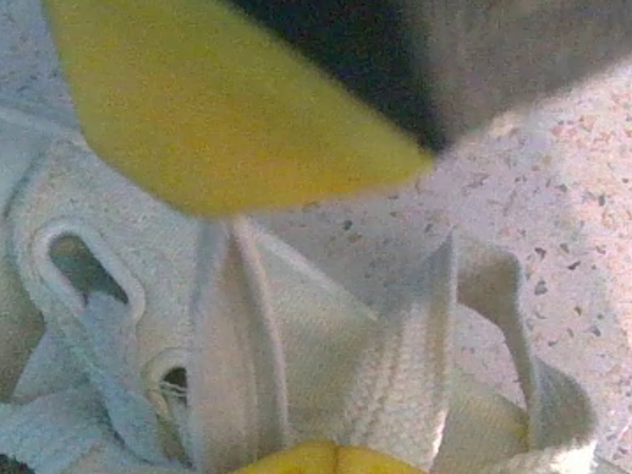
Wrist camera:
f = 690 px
**Question:** Next: pixel (354,39) or pixel (27,460), which is closer to the camera?
**Answer:** Looks like pixel (354,39).

**Question:** For this image, is pixel (143,266) less than 7 centimetres away from the camera? Answer yes or no.
**Answer:** no

**Question:** How far back from the lens is pixel (277,436)?
**Answer:** Depth: 9.8 centimetres.

**Question:** How far are pixel (27,460) and pixel (354,39) from each other?
**Answer:** My estimate is 9.6 centimetres.

**Question:** Depth reading at pixel (337,459)?
**Answer:** About 8.4 centimetres.

**Question:** Find the depth of pixel (301,214).
**Answer:** 18.0 centimetres from the camera.

**Question:** How far does pixel (53,464) lie from the point of view of this shot?
**Answer:** It's 11.0 centimetres away.

**Question:** Please give distance of pixel (143,266) from pixel (337,459).
**Answer:** Estimated: 5.5 centimetres.

